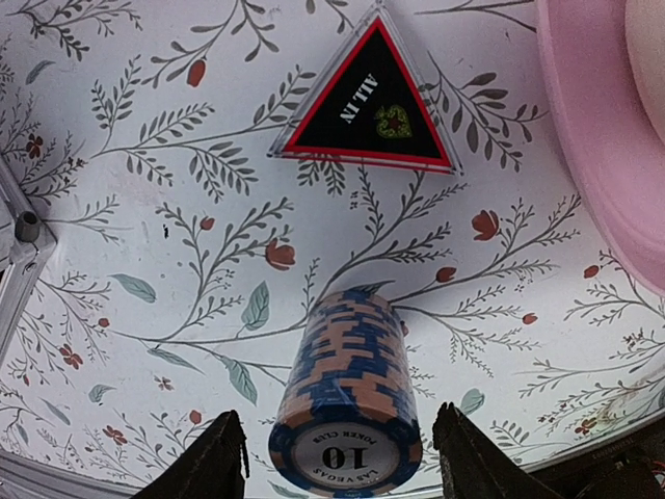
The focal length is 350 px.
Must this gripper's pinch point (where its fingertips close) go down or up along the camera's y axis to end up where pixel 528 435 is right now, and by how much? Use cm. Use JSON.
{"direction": "down", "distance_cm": 5.2}

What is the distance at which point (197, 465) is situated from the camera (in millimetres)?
63

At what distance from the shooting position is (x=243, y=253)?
138 mm

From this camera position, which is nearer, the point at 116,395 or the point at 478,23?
the point at 478,23

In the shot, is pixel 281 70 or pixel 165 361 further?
pixel 165 361

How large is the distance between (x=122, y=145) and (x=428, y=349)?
0.16 metres

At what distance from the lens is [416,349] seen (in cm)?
14.5

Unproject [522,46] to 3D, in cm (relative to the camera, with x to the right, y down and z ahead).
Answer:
(7.2, -7.7, 10.7)

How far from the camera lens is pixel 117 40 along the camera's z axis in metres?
0.12

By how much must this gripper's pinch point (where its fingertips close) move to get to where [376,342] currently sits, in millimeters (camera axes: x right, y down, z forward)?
(11, -24, 11)

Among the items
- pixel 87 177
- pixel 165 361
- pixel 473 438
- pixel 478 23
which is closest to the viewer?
pixel 473 438

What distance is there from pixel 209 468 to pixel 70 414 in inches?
8.18

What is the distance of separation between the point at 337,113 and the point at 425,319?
88 millimetres

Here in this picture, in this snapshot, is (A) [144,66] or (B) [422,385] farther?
(B) [422,385]

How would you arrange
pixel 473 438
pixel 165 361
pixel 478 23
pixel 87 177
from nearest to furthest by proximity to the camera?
pixel 473 438, pixel 478 23, pixel 87 177, pixel 165 361

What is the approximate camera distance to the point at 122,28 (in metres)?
0.11

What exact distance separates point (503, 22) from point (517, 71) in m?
0.02

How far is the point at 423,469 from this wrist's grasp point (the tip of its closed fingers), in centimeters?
11.4

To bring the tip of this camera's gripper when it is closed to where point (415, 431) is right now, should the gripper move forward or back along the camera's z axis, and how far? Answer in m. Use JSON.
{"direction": "back", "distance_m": 0.017}

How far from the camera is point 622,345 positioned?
139mm

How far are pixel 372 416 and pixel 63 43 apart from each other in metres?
0.20

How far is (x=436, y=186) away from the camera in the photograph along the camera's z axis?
0.413 ft

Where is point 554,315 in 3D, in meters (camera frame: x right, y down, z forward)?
(0.099, 0.031, 0.137)

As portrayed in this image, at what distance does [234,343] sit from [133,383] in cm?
7.5

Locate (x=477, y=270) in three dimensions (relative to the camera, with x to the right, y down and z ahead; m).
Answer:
(0.057, 0.009, 0.134)

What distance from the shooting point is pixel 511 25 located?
0.10 metres

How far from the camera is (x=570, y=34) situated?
0.10 meters
